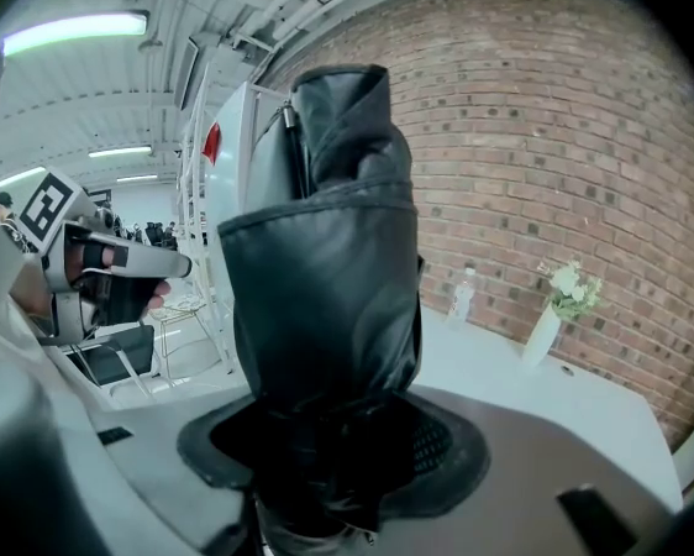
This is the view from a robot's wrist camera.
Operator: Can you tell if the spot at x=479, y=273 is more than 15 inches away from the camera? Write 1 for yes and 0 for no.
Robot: 1
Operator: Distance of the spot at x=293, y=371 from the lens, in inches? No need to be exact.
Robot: 3 inches
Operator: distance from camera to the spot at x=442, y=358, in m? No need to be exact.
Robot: 0.47 metres
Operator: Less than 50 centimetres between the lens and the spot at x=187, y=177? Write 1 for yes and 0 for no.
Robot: 0
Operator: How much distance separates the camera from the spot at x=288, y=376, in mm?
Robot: 69 millimetres
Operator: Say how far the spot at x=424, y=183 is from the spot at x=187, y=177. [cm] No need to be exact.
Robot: 154 centimetres
